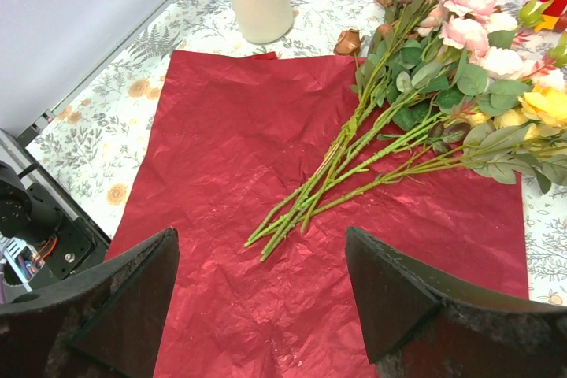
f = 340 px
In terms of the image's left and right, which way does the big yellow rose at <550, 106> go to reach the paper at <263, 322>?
Left

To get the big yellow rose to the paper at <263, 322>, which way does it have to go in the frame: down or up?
Down

